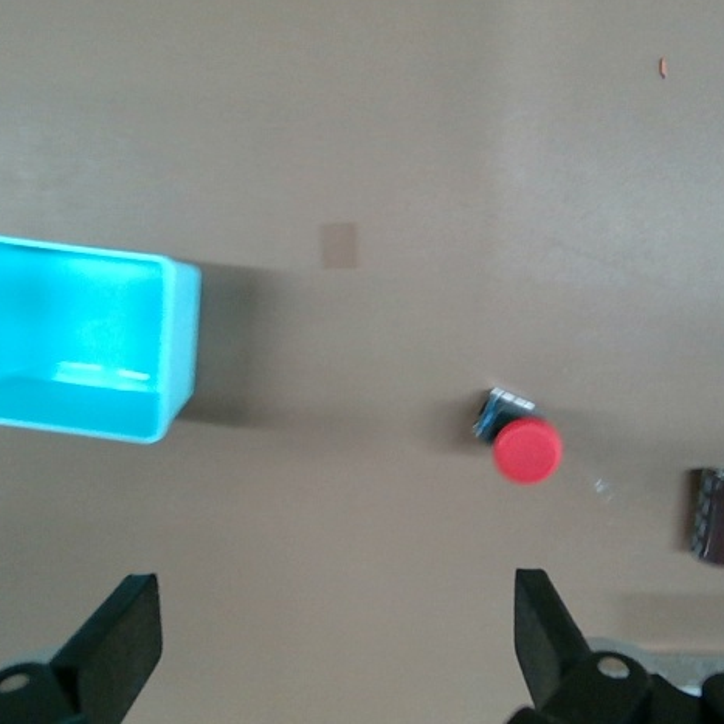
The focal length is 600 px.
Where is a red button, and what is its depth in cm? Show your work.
Position in the image: (526, 445)
Endpoints: (493, 450), (561, 450)
Apparent size = 561 - 493 = 68 px
Actual size ≈ 3.9 cm
Distance from the camera = focal length × actual size / apparent size = 600 × 3.9 / 68 = 34.4 cm
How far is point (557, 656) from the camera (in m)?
0.114
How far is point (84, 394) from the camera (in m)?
0.397
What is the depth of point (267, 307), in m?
0.403
